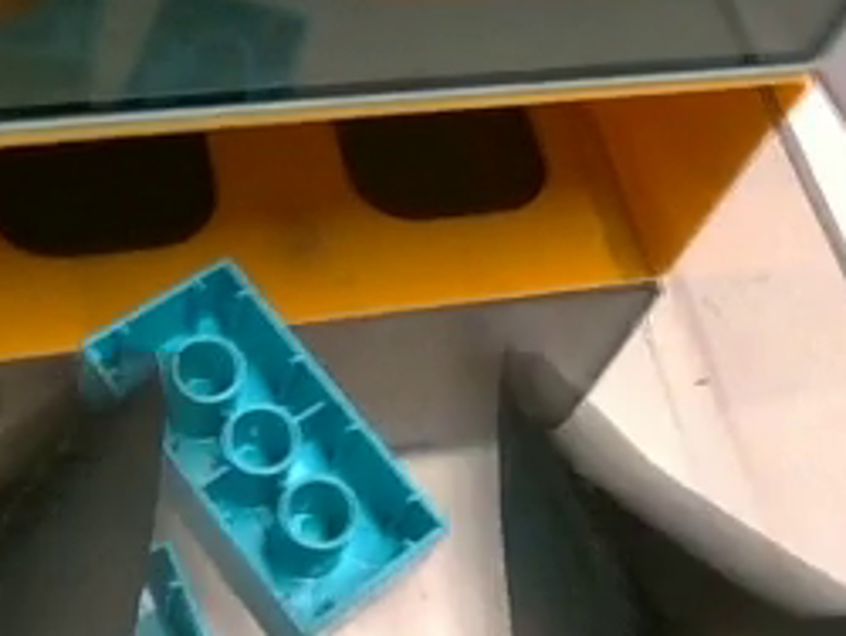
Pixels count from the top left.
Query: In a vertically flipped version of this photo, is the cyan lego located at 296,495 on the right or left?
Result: left
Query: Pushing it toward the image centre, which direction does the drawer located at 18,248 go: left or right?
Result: right
